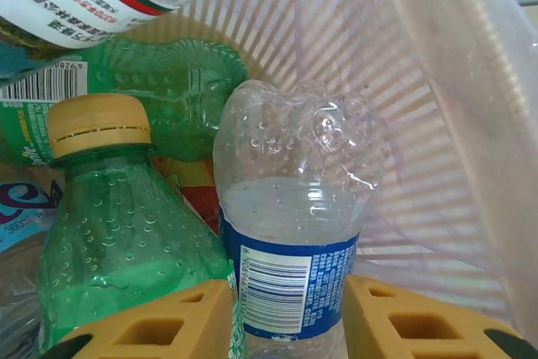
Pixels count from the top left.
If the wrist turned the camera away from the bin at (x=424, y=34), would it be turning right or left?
left

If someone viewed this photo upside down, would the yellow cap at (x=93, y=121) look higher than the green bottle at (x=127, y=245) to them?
no

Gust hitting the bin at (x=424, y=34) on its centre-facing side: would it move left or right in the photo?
right

